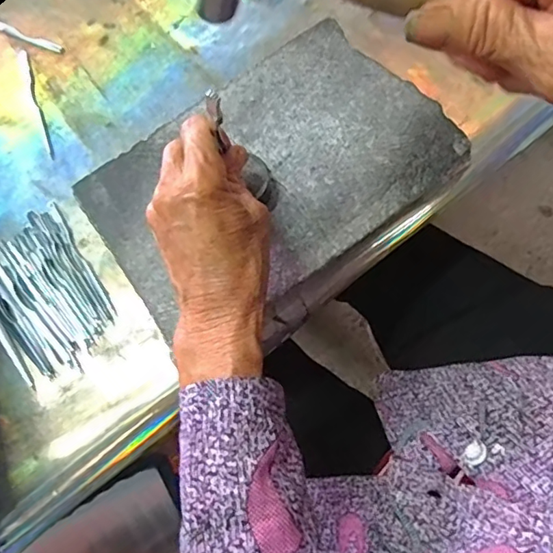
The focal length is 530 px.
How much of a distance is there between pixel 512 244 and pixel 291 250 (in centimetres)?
74.0

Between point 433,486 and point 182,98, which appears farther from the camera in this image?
point 182,98

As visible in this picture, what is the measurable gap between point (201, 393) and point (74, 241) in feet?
0.72

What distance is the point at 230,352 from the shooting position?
0.27m

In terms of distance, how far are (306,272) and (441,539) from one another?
171mm

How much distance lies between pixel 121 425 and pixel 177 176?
20.7 cm

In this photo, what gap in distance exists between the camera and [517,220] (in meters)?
0.97

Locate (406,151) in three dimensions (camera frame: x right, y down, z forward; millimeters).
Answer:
(90, -87, 367)

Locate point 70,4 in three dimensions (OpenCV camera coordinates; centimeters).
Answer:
(-19.0, -25.1, 48.4)

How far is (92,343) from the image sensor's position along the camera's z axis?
0.40 m

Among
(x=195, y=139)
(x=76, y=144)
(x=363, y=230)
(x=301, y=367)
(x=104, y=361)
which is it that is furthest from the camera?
(x=301, y=367)

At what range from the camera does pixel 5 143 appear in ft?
1.48

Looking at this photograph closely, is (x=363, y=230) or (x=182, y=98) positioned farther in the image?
(x=182, y=98)

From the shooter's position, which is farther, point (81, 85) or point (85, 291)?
point (81, 85)

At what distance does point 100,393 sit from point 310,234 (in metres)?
0.20

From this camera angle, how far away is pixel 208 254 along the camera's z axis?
0.27 m

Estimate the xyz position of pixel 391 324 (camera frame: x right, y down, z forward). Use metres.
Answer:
(0.113, 0.048, 0.522)

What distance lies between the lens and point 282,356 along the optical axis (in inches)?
20.57

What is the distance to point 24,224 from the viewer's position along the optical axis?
423 millimetres

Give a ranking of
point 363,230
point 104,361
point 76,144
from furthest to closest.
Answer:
point 76,144, point 104,361, point 363,230

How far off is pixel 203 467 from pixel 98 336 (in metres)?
0.18

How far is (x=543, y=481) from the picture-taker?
0.26 m

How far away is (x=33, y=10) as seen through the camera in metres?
0.48
